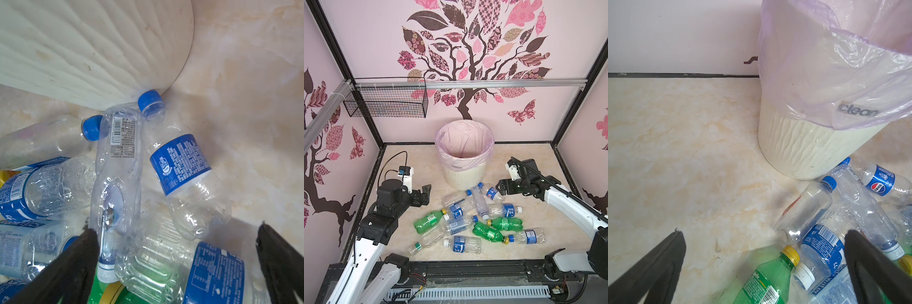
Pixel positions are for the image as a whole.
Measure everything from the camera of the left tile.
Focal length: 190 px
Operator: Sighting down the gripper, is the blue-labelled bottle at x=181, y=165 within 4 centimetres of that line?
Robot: yes
